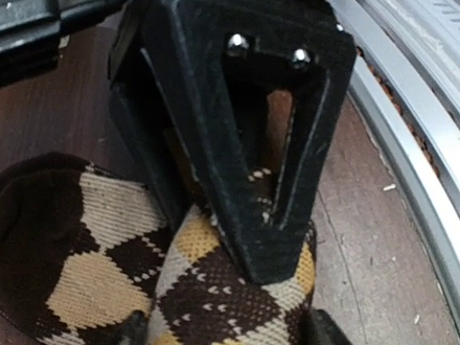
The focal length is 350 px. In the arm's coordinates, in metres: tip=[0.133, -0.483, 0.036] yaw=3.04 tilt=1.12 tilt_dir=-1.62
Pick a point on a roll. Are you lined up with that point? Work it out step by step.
Roll: at (224, 305)
Going straight down, the gripper lands at: (227, 326)
Error right in the image ~ 0.002 m
Error up in the image ~ 0.001 m
Image right, in the arm's axes = (cos(yaw), sin(yaw)) = (cos(3.04), sin(3.04)) = (-0.995, 0.101)
Image up, in the arm's axes = (-sin(yaw), cos(yaw)) = (-0.101, -0.995)
Move = error right * image right + error up * image up = 0.002 * (-0.995, 0.101) + 0.001 * (-0.101, -0.995) = (-0.002, -0.001) m
Goal = tip + move = (0.133, -0.483) + (-0.002, -0.001) = (0.131, -0.484) m
Distance to move = sqrt((-0.002)**2 + (-0.001)**2) = 0.002 m
Lined up (within 0.02 m)? 0.002 < 0.02, so yes
